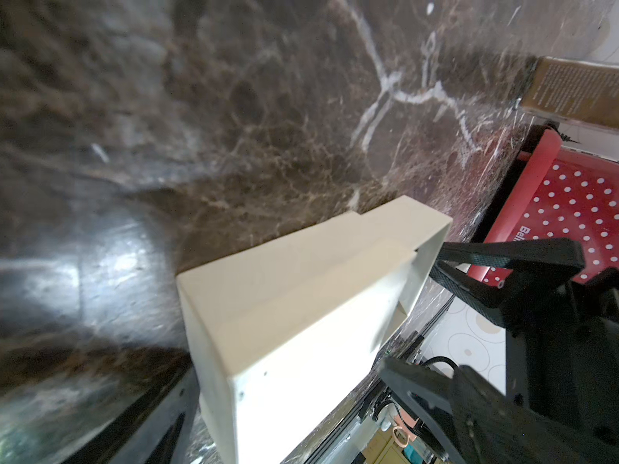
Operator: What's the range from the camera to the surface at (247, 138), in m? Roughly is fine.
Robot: 0.07 m
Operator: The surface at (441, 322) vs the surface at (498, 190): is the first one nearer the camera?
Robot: No
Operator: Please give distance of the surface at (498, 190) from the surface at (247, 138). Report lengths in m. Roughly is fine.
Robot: 0.44 m
